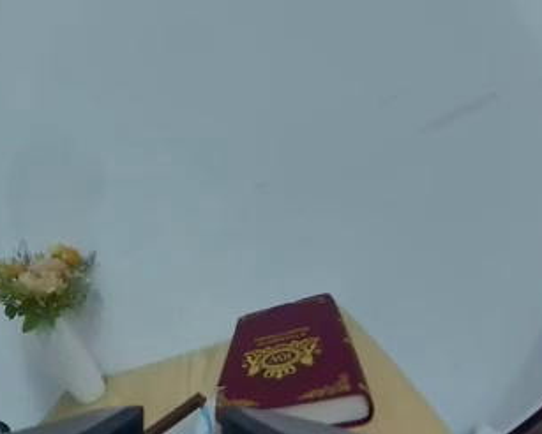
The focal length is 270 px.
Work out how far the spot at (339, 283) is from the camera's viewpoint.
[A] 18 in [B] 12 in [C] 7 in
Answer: [A] 18 in
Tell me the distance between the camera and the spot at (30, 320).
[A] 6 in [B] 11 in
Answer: [B] 11 in
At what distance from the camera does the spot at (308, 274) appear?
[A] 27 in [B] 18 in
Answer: [B] 18 in
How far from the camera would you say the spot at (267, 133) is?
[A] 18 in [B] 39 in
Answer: [A] 18 in
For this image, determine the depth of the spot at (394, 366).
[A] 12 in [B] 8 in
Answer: [A] 12 in
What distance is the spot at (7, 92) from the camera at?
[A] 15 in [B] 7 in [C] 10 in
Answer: [A] 15 in
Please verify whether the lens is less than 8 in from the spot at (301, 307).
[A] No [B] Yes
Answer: [A] No
